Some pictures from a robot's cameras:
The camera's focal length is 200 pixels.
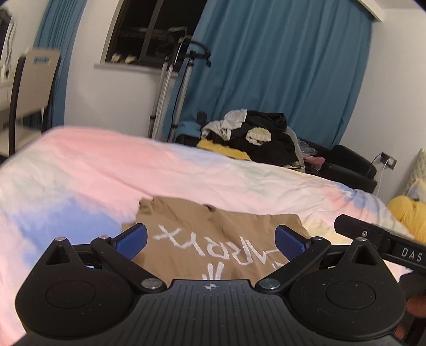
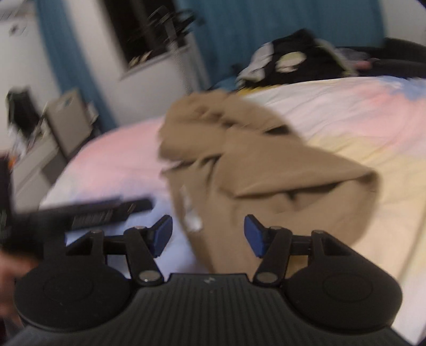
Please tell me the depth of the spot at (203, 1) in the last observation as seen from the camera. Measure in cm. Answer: 102.0cm
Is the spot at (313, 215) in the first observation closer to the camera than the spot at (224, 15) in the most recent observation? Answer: Yes
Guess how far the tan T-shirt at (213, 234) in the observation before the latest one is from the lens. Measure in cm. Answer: 27.4cm
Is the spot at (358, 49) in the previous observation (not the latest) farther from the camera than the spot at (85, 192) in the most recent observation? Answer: Yes
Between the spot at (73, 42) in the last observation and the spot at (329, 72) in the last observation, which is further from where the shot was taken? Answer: The spot at (73, 42) in the last observation
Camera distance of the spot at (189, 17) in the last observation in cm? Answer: 87.0cm
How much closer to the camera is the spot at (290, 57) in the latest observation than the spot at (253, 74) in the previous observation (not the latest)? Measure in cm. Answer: 48.6cm
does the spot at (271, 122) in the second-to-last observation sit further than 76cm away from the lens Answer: Yes
